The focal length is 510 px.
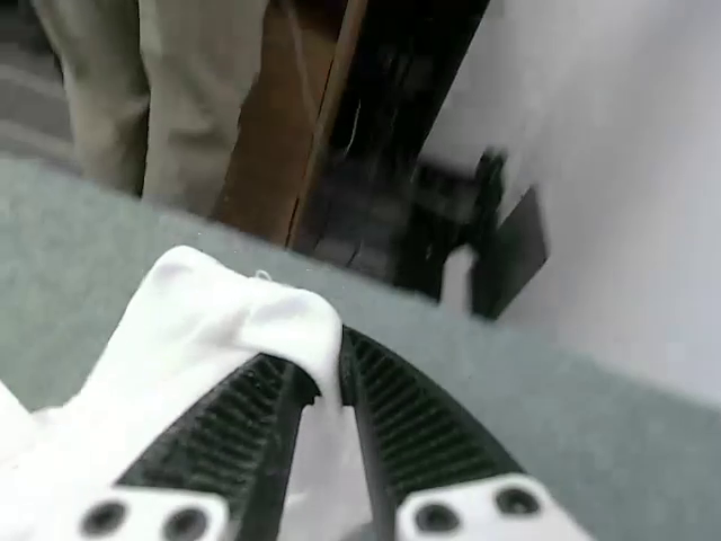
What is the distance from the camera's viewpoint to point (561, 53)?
140.1 centimetres

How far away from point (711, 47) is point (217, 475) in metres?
1.086

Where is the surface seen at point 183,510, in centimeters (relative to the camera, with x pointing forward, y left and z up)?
(7.5, 2.5, -3.6)

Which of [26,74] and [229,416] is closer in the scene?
[229,416]

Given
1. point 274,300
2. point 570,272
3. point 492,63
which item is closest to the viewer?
point 274,300

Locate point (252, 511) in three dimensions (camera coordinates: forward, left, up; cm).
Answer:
(8.2, 1.6, -4.0)

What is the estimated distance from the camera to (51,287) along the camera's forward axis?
1.484ft

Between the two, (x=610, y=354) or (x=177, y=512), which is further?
(x=610, y=354)

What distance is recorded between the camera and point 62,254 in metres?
0.477

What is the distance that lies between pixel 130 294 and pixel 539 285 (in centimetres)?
99.2

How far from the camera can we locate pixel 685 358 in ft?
2.316

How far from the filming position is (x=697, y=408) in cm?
49.6

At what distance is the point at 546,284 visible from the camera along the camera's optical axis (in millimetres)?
1182

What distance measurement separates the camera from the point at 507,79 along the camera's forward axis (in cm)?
150.0

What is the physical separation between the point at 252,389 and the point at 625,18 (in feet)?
4.641

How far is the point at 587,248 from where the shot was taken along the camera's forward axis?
106.0cm

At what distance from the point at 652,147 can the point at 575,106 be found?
0.438m
